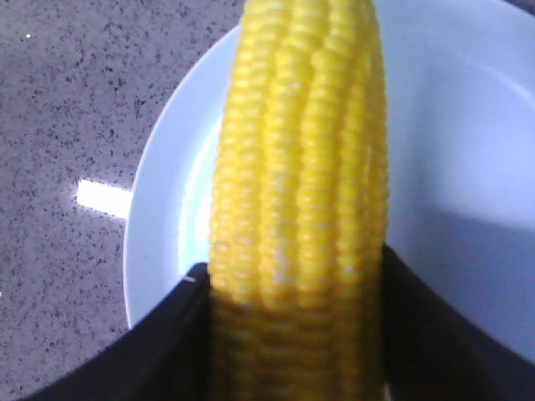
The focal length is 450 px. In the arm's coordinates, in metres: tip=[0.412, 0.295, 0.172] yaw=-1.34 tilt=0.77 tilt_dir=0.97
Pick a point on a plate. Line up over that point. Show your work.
Plate: at (486, 83)
Where the gripper would land: (301, 294)
Offset right in the picture ≈ 0.043 m
Offset up in the picture ≈ 0.058 m
Picture right, in the arm's axes = (cos(yaw), sin(yaw)) = (cos(-1.34), sin(-1.34)) = (0.229, -0.973)
Picture up, in the arm's axes = (-sin(yaw), cos(yaw)) = (0.973, 0.229)
Move = offset right · picture right + offset up · picture up = 0.043 · (0.229, -0.973) + 0.058 · (0.973, 0.229) = (0.066, -0.029) m
Target = tip + move = (0.412, 0.295) + (0.066, -0.029) = (0.478, 0.266) m
Distance to move = √(0.066² + (-0.029)²) = 0.072 m
Lined up already (within 0.02 m)? 0.072 ≥ 0.02, so no
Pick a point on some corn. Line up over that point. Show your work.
Corn: at (298, 222)
Where the gripper would land: (301, 294)
Offset right in the picture ≈ 0.017 m
Offset up in the picture ≈ 0.016 m
Picture right, in the arm's axes = (cos(yaw), sin(yaw)) = (cos(-1.34), sin(-1.34)) = (0.229, -0.973)
Picture up, in the arm's axes = (-sin(yaw), cos(yaw)) = (0.973, 0.229)
Move = offset right · picture right + offset up · picture up = 0.017 · (0.229, -0.973) + 0.016 · (0.973, 0.229) = (0.019, -0.013) m
Target = tip + move = (0.412, 0.295) + (0.019, -0.013) = (0.431, 0.282) m
Distance to move = √(0.019² + (-0.013)²) = 0.023 m
Lined up already (within 0.02 m)? 0.023 ≥ 0.02, so no
